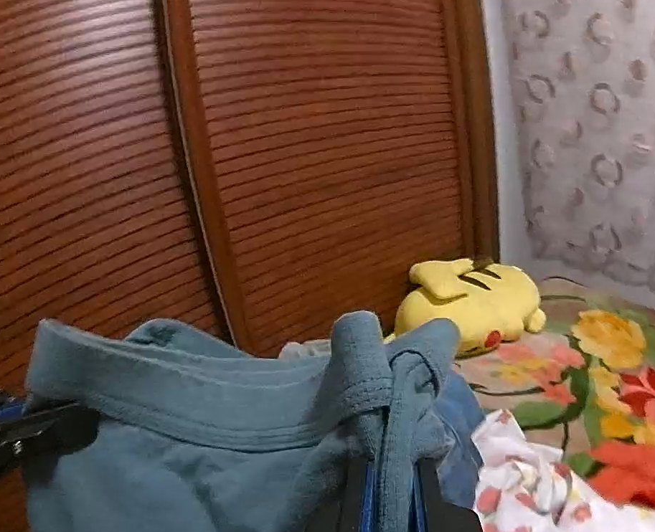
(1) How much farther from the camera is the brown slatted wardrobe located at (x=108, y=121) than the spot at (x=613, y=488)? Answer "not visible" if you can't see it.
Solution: 4 inches
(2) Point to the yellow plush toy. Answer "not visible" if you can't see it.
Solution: (x=474, y=300)
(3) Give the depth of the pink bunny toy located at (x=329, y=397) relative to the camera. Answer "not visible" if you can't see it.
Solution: not visible
